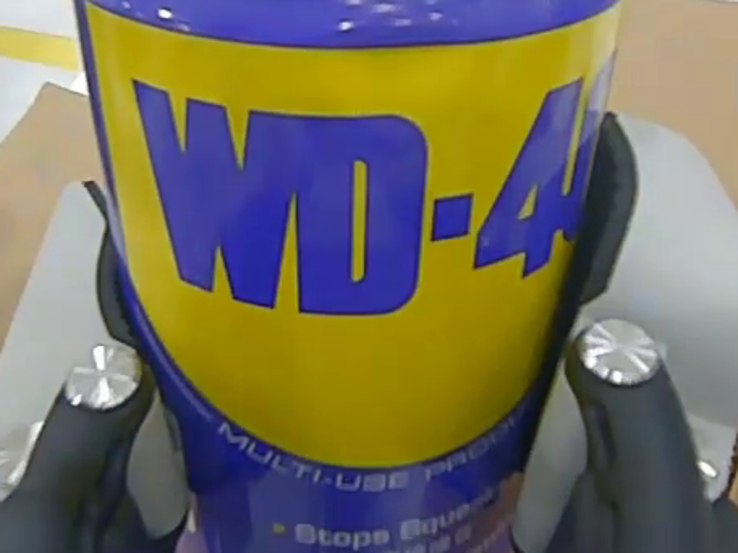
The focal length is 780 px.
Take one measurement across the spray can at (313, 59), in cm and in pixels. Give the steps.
Physical size ≈ 5.1 cm
Endpoints: (86, 59), (610, 59)
Size in the image = 610 - 86 = 524 px
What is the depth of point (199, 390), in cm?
8.7
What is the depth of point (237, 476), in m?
0.091
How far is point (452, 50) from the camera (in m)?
0.065
